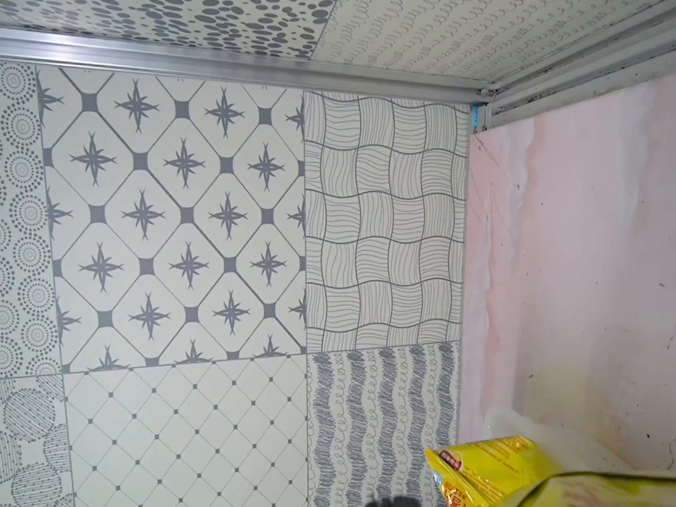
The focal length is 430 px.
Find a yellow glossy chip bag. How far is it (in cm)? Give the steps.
Position in the image: (484, 470)
Opposite edges: (440, 490), (532, 441)
Apparent size = sqrt((532 - 440)^2 + (490 - 441)^2) = 104 px
Physical size: about 8.4 cm
Distance = focal length * physical size / apparent size = 430 * 8.4 / 104 = 34.7 cm
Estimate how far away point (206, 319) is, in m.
0.64
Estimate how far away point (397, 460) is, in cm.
77.5
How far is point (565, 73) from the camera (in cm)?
50.6
